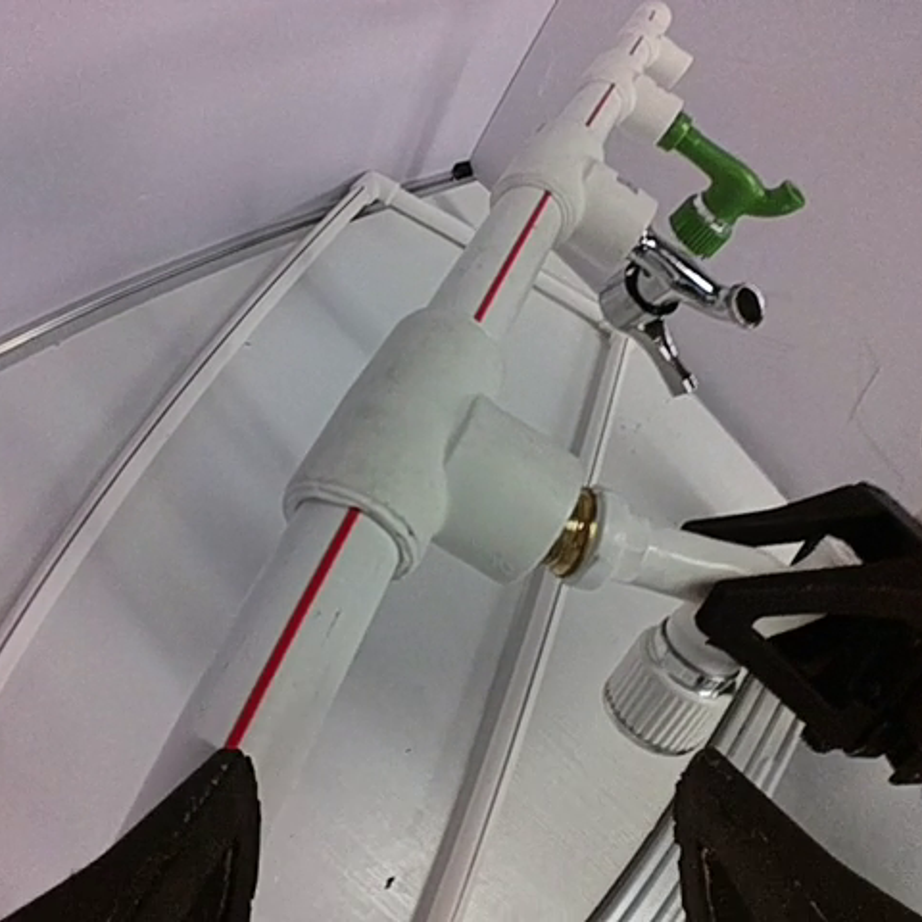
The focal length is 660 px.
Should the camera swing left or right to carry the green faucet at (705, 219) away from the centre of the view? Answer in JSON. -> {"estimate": "left"}
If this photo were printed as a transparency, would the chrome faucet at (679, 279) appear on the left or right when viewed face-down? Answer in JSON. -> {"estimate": "left"}
